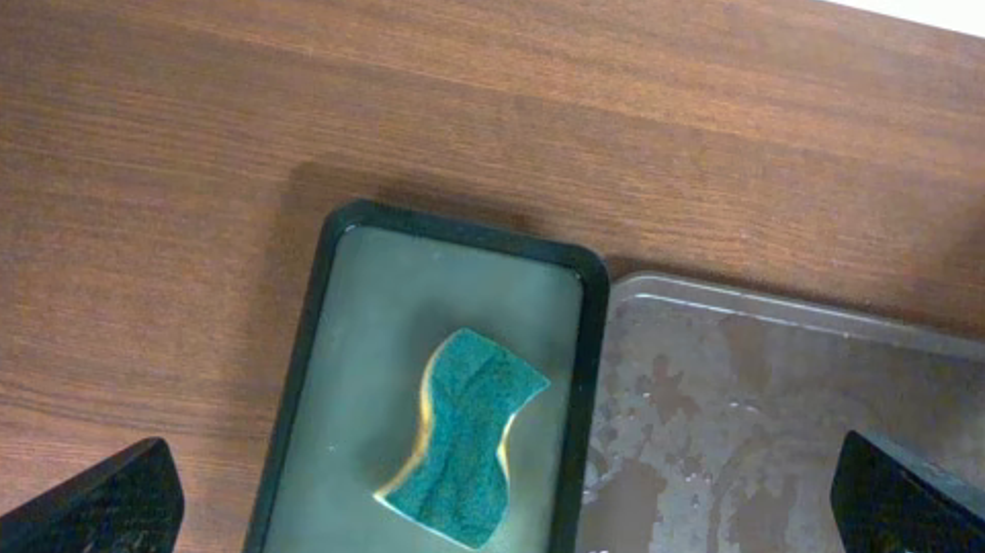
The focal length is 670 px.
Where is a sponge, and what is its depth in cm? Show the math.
Position in the image: (449, 490)
Opposite edges: (429, 530), (502, 349)
Apparent span = √((502 - 429)² + (530 - 349)²) = 195 px
True span ≈ 11.2 cm
Distance from the camera = focal length · true span / apparent span = 670 · 11.2 / 195 = 38.5 cm
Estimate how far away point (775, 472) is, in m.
0.465
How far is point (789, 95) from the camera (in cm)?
55.7
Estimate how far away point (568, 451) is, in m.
0.430
